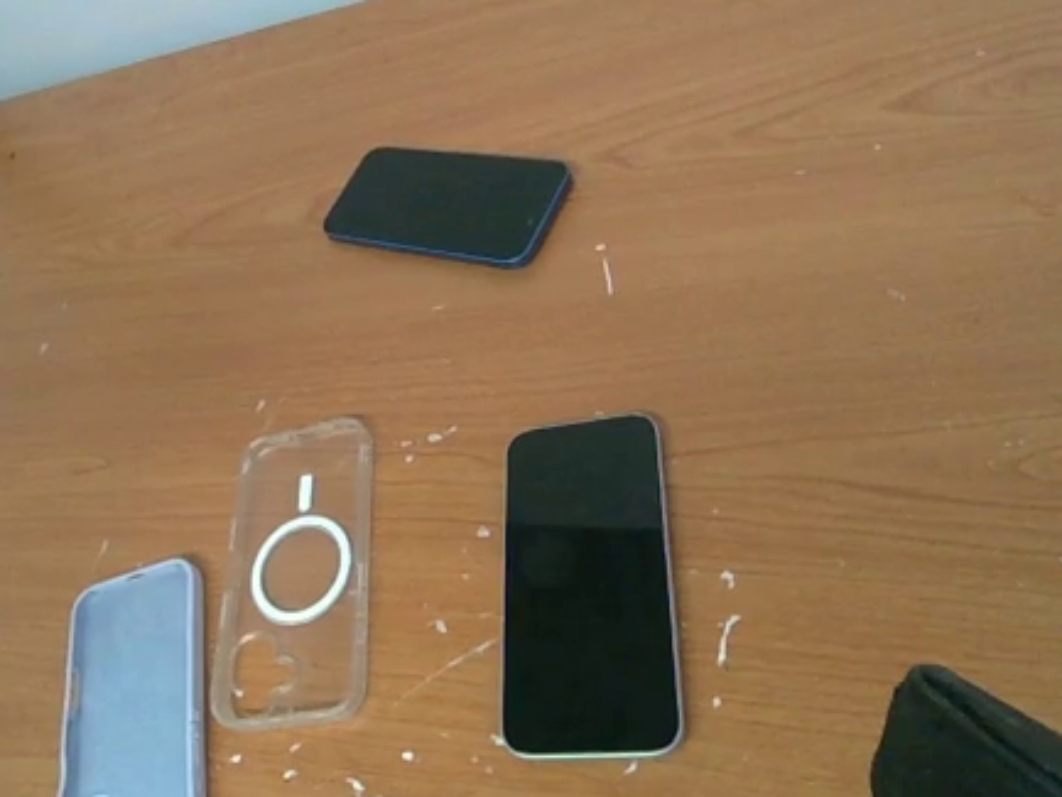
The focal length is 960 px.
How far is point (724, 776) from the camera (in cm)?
34.6
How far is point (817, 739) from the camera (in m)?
0.339
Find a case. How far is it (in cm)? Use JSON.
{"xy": [131, 754], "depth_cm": 45.6}
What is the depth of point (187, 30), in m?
0.789
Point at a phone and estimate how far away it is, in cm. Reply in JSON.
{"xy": [589, 660], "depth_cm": 37.9}
